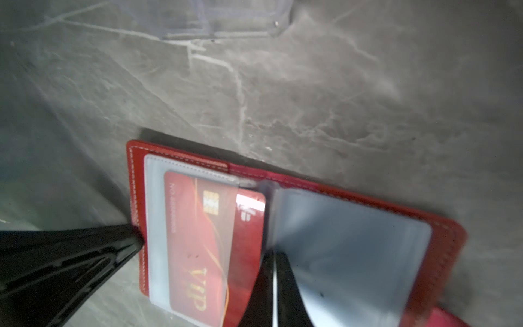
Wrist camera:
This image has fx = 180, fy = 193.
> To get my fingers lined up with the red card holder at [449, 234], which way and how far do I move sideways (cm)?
About 7.1 cm to the right, I think.
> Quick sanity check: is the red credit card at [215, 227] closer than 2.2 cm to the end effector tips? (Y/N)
N
